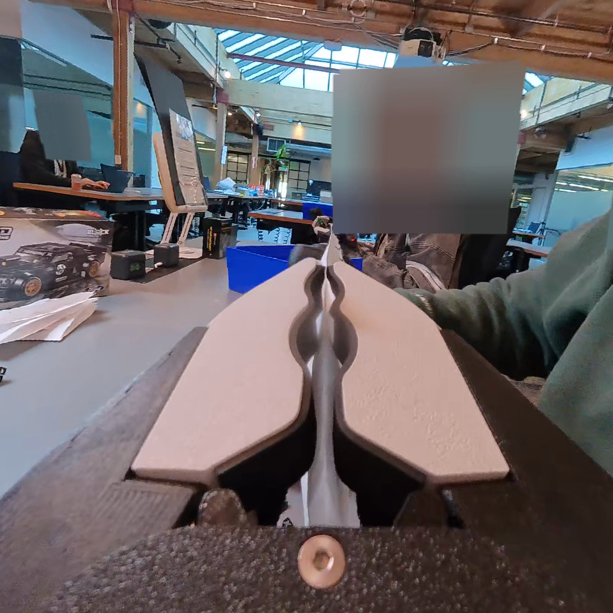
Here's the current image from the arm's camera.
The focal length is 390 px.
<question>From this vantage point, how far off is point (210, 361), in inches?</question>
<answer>About 3.4in.</answer>
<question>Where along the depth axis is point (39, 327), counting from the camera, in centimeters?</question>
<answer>Approximately 52.2cm.</answer>
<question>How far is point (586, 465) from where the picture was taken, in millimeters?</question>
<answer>Maybe 63mm.</answer>
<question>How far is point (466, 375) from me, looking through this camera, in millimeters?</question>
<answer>It's about 81mm away.</answer>
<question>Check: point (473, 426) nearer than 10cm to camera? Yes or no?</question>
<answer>yes</answer>
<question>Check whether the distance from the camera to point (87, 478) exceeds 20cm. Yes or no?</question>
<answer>no</answer>
